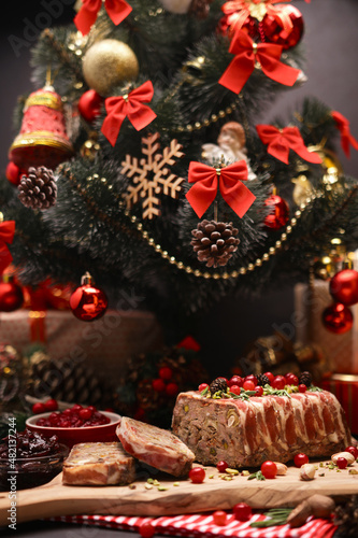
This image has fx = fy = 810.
camera-to-wooden snowflake ornament at (x=152, y=174) distance - 33.9 in.
front-most of the pinecone at (x=68, y=383), the large red bow at (x=249, y=60) - The large red bow.
the red and gold bauble at (x=42, y=132) → the gold bauble at (x=109, y=65) length - 4.1 in.
camera-to-terrine loaf at (x=260, y=427) distance - 29.9 in.
farther from viewpoint the point at (x=343, y=349) vs the point at (x=91, y=214) - The point at (x=343, y=349).
direct distance the large red bow at (x=249, y=60)–the pinecone at (x=68, y=383) - 17.1 in.
